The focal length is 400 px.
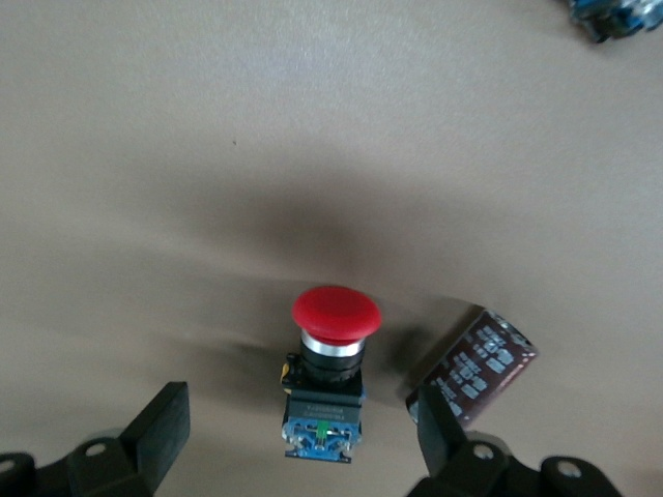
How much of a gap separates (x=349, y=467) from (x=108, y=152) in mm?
201

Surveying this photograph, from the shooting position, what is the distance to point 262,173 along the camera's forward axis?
6.91 inches

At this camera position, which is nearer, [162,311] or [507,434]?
[162,311]

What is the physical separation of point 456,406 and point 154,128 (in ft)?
0.59

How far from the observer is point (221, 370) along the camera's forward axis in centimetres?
20.5

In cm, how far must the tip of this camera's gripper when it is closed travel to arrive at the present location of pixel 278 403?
5.4

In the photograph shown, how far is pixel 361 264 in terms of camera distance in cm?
18.8

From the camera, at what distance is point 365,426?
214 mm

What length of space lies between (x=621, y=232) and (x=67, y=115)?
0.820 ft

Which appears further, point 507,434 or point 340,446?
point 507,434

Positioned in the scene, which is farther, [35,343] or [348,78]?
[35,343]

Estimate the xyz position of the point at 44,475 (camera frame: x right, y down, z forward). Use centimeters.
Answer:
(-7.5, 5.9, 10.3)

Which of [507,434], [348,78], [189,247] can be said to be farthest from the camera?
[507,434]

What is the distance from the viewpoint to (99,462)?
0.333 feet

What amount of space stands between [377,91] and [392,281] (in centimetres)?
8.5

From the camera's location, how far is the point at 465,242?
0.18 metres

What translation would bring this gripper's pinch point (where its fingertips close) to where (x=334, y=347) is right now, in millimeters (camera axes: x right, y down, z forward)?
(11, -20, 1)

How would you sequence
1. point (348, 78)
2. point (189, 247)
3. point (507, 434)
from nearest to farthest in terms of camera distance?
point (348, 78) < point (189, 247) < point (507, 434)

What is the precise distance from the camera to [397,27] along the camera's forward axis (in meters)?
0.16

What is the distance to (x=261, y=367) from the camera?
0.670 feet

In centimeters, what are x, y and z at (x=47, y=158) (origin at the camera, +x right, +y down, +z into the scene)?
(-12.6, -4.0, 17.4)

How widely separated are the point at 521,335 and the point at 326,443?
0.336 ft

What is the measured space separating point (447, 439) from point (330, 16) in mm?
157

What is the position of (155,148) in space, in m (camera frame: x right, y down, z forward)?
(-0.077, -0.044, 0.172)

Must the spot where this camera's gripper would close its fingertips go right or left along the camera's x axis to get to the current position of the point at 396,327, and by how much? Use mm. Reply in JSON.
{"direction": "right", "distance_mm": 41}

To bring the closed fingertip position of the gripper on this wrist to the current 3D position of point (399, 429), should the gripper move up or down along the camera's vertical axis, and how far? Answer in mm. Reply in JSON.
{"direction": "down", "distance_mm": 37}

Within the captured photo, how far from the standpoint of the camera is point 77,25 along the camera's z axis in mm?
159
